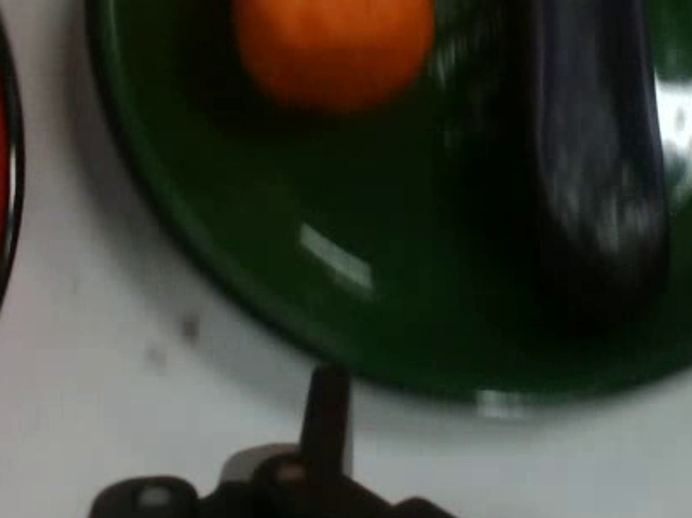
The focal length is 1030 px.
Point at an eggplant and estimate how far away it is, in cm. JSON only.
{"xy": [595, 140], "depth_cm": 26.6}
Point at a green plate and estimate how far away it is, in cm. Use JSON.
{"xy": [363, 234], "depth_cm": 28.6}
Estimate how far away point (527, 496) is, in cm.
27.3
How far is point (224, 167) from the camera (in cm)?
28.2
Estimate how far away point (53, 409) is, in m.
0.269
